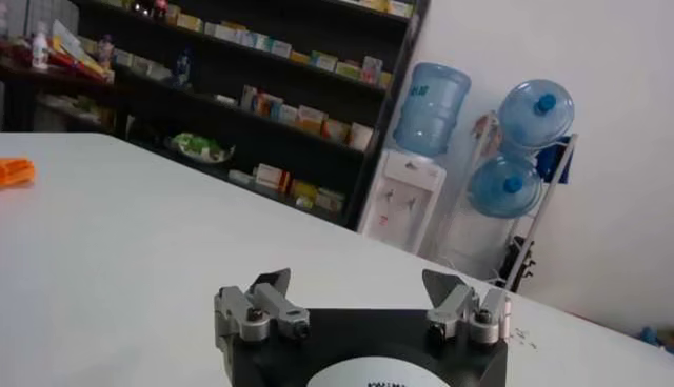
Camera distance of pixel x=261, y=138, in m?
2.1
Camera distance of pixel x=214, y=136, in m?
2.1
Camera distance of pixel x=326, y=183, in m?
2.0
